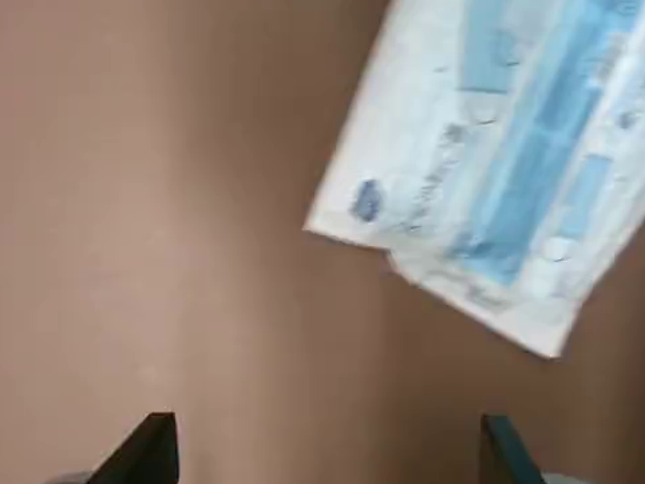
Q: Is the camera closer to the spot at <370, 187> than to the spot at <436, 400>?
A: Yes
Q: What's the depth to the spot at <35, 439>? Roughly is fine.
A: 36 cm
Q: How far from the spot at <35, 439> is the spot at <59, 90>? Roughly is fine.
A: 23 cm
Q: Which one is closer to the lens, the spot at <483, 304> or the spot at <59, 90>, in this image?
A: The spot at <59, 90>
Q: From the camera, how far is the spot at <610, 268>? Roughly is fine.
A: 36 cm
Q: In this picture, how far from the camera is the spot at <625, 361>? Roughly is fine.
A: 39 cm
